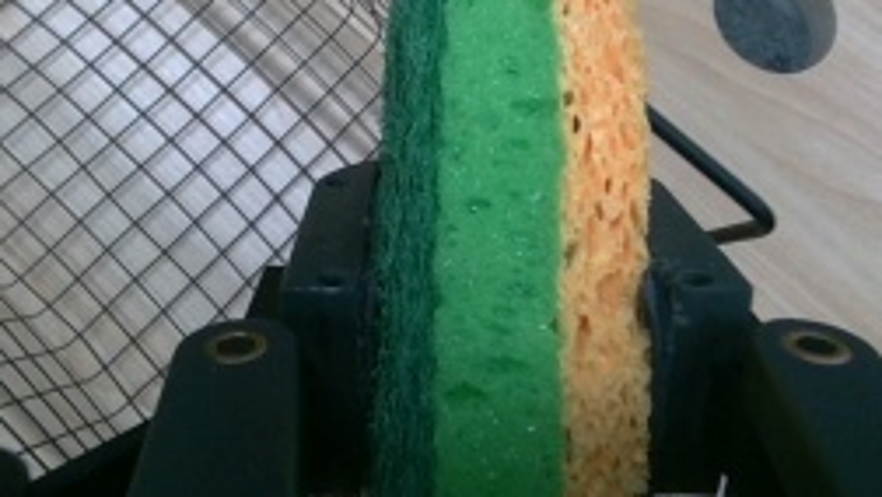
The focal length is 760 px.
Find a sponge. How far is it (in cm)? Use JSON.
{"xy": [509, 236], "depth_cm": 7.3}
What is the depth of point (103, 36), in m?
0.26
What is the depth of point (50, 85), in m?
0.26
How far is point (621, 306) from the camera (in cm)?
7.4
